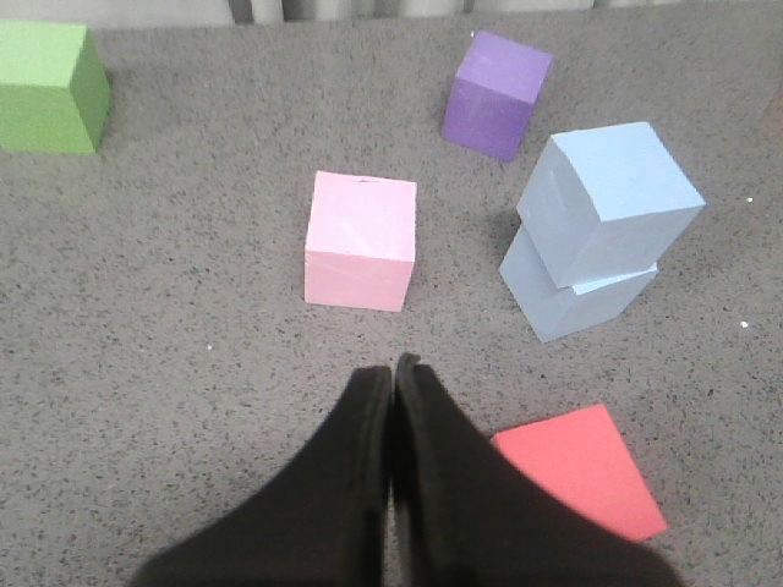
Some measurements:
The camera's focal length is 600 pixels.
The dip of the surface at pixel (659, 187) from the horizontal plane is 1°.
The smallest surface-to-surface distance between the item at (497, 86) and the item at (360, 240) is 11 centimetres.
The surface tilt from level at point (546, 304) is 90°.
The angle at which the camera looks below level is 58°.
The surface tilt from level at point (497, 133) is 89°.
